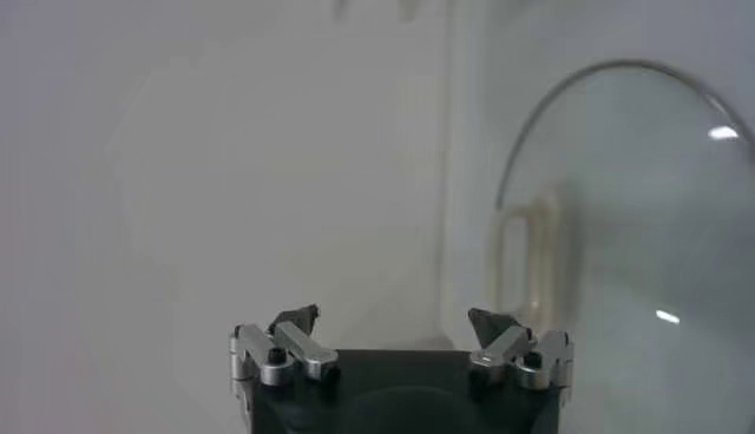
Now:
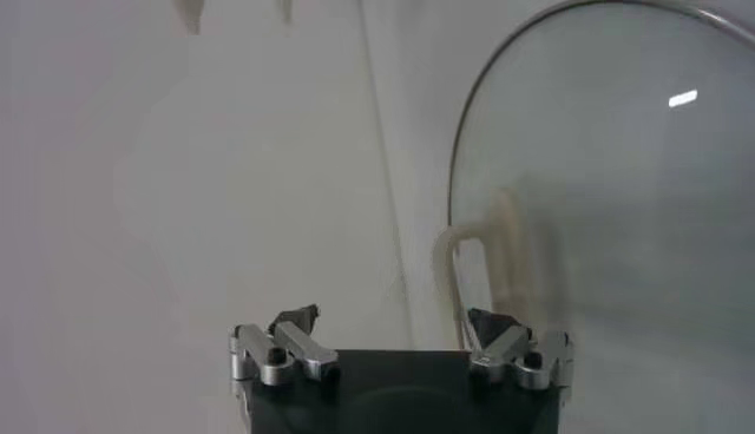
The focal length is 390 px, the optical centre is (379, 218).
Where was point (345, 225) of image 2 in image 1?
[388, 194]
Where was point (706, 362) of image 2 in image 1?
[652, 312]
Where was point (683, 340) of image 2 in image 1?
[642, 297]
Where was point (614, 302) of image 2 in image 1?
[602, 271]
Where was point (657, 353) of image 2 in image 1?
[624, 307]
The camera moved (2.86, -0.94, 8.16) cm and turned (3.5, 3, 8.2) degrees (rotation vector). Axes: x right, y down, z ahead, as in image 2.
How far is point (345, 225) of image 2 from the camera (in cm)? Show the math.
Match in image 1: (388, 194)
Lens distortion: small
Corrected for the turn = (388, 194) rotated by (-3.5, -3, -8.2) degrees = (366, 218)
Parallax in x = 366 - 345 = 21 px
Pixels from centre = 366 - 379 = -13 px
Depth = (focal length · move right - pixels from centre · move ahead) / parallax = (390 · 2.86 - (-13) · 8.16) / 21 = (1115.4 - (-106.08)) / 21 = 1221.48 / 21 = 58.2 cm
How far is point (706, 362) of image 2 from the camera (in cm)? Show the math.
Match in image 1: (652, 312)
Lens distortion: small
Corrected for the turn = (652, 312) rotated by (-3.5, -3, -8.2) degrees = (638, 296)
Parallax in x = 638 - 706 = -68 px
Pixels from centre = 638 - 379 = 259 px
Depth = (focal length · move right - pixels from centre · move ahead) / parallax = (390 · 2.86 - 259 · 8.16) / (-68) = (1115.4 - 2113.44) / (-68) = -998.04 / (-68) = 14.7 cm
